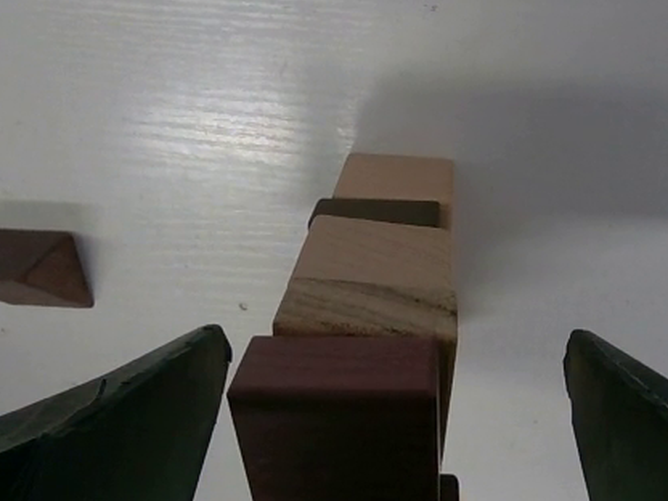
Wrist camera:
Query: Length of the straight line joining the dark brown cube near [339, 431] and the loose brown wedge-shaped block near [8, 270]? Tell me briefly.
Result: About 0.138 m.
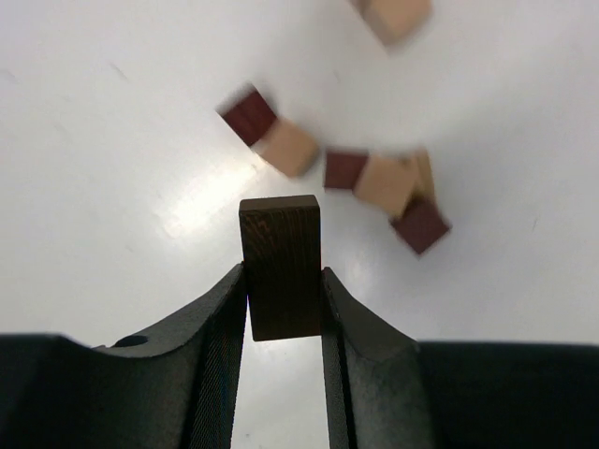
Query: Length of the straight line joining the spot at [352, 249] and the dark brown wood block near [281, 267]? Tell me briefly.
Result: About 0.138 m.
